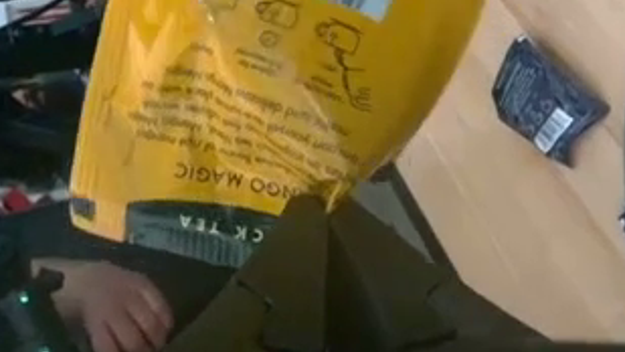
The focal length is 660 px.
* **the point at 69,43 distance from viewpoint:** 55 centimeters
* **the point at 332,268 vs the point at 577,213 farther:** the point at 577,213
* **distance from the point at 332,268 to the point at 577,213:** 38 centimeters
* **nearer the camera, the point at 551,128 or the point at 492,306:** the point at 492,306
